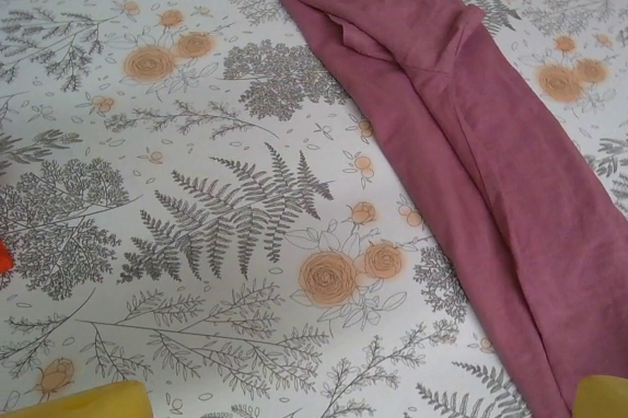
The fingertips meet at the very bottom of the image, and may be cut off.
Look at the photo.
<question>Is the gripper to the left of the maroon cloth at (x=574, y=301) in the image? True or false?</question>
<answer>True.</answer>
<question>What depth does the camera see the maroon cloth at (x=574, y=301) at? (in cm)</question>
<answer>30.2</answer>
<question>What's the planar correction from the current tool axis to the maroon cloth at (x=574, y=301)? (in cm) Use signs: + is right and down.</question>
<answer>(15.5, 9.8)</answer>
